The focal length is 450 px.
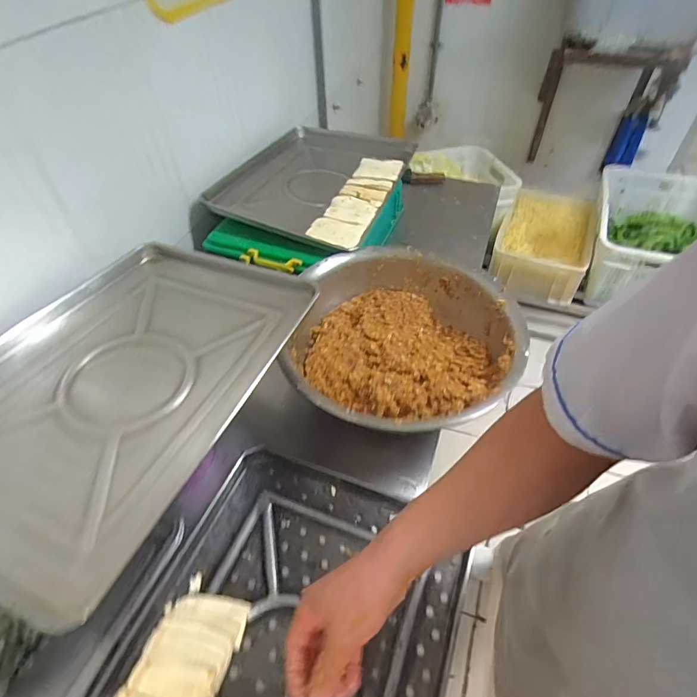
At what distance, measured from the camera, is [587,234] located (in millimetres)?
2387

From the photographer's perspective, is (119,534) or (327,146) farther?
(327,146)

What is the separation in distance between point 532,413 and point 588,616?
179 mm

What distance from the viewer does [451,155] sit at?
2.401 m

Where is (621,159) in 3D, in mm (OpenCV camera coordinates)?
(1444, -997, 2354)

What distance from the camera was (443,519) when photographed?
0.435 meters

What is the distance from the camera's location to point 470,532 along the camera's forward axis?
437mm

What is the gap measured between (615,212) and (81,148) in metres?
2.094

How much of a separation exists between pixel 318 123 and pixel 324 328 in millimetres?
1073

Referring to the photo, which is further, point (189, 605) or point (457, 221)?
point (457, 221)

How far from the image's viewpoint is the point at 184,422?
2.107ft

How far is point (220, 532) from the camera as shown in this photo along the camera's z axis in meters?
0.732

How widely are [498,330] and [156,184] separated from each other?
2.756 feet

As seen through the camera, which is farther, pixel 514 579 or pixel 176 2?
pixel 176 2

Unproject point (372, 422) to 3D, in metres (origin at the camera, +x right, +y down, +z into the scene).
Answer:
(0.038, 0.114, 0.692)

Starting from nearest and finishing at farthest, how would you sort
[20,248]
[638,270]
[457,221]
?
[20,248] → [457,221] → [638,270]

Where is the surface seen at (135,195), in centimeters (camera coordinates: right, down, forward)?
(-50.4, -36.3, 105.4)

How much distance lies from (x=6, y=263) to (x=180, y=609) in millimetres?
619

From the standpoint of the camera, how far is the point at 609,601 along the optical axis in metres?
0.368

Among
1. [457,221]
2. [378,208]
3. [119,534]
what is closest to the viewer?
[119,534]

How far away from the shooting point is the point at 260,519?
0.743m

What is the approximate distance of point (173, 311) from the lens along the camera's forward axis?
0.772m

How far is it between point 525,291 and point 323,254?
122.3cm
